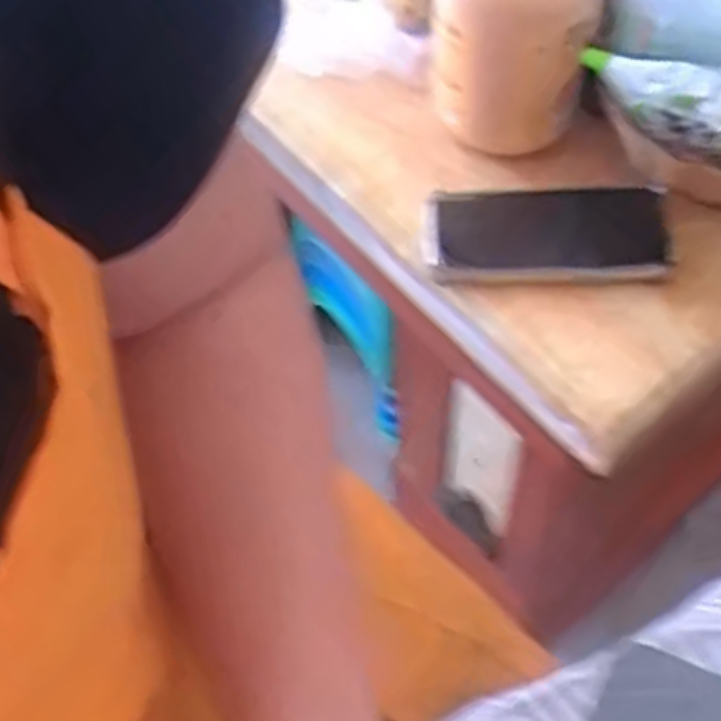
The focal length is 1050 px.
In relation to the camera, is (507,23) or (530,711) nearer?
(530,711)

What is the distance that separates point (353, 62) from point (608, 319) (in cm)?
31.2

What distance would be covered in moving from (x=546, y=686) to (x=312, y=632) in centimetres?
16.2

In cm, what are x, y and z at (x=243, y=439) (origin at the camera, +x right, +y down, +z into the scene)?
(-3.8, 2.5, 34.1)

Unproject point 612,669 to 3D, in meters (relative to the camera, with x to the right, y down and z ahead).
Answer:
(0.103, 0.126, 0.431)

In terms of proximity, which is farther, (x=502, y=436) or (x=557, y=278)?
(x=502, y=436)

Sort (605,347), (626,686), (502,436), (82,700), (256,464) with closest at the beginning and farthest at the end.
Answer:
1. (82,700)
2. (256,464)
3. (626,686)
4. (605,347)
5. (502,436)

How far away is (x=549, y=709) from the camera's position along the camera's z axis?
426 millimetres

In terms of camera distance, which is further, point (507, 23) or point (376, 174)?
point (376, 174)

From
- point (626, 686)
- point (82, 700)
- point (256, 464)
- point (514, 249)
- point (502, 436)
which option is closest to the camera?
point (82, 700)

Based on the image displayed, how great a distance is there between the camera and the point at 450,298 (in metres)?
0.71

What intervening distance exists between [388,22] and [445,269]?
230 mm

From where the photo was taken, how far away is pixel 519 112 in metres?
0.69

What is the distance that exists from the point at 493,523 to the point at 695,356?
40.0 cm

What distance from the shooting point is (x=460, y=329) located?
0.71 metres

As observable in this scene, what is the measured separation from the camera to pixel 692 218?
71.8 cm

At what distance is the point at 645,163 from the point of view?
69.7cm

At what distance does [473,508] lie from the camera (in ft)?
3.33

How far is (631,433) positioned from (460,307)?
0.460ft

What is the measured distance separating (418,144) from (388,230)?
83 millimetres

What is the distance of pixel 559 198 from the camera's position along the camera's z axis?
2.424 ft

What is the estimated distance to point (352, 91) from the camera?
0.82 metres

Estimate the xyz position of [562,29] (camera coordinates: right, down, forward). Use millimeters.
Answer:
(126, -207, 644)
